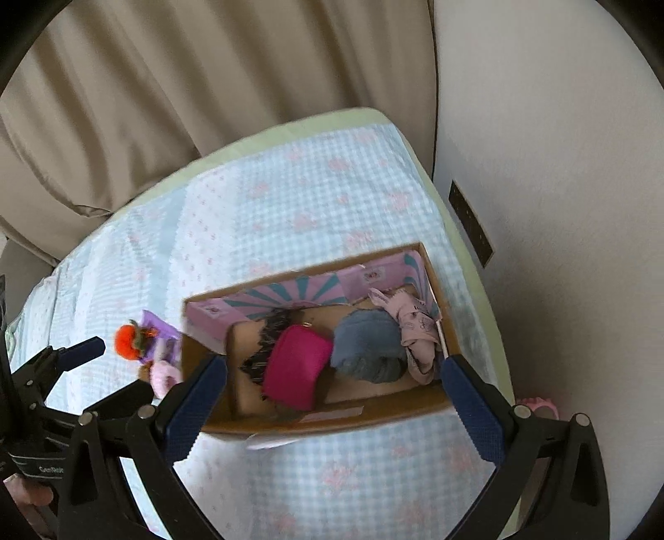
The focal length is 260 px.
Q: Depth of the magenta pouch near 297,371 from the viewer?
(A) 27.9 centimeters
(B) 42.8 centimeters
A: (A)
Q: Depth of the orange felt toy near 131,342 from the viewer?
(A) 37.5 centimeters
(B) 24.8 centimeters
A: (A)
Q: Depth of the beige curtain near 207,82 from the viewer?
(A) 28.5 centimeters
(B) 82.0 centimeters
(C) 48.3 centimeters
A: (C)
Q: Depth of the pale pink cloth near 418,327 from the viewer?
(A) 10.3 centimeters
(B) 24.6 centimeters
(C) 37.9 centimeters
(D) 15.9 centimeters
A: (B)
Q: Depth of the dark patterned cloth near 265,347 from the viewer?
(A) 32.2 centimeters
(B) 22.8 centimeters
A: (A)
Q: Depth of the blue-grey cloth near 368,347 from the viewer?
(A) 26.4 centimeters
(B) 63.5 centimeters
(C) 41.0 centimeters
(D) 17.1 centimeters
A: (A)
